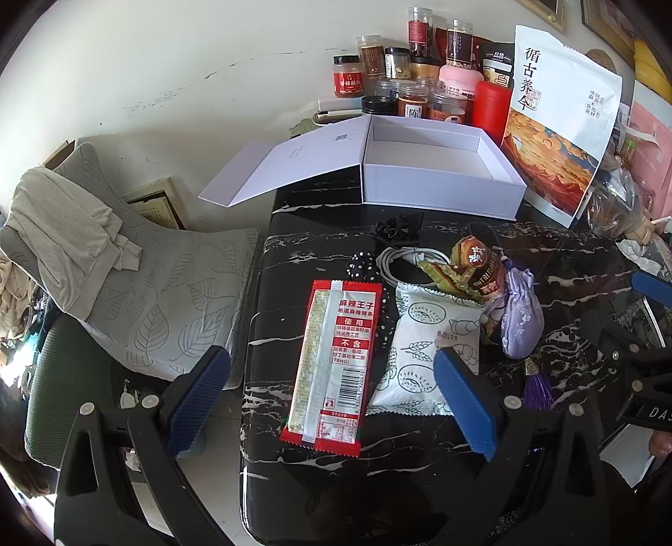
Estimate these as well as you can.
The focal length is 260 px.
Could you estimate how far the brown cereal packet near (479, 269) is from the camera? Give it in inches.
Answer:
About 7.0 inches.
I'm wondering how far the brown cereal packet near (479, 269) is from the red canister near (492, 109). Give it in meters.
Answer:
About 0.412 meters.
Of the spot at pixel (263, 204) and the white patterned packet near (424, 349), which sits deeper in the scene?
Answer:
The spot at pixel (263, 204).
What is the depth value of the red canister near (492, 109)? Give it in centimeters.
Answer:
About 35.9 centimeters.
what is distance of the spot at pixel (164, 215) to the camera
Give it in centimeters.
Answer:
About 76.6 centimeters.
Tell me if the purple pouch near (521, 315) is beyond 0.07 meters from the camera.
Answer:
Yes.
